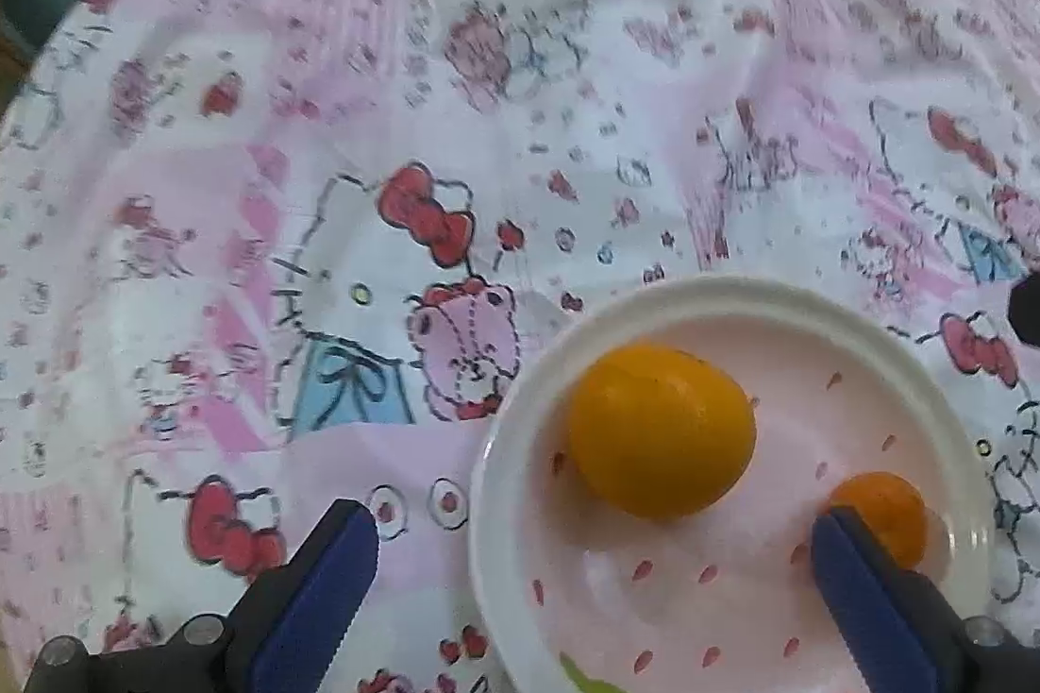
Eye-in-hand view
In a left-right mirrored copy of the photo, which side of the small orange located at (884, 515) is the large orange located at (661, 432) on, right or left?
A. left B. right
B.
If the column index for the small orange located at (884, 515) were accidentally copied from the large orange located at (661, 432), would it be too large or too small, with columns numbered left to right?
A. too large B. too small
B.
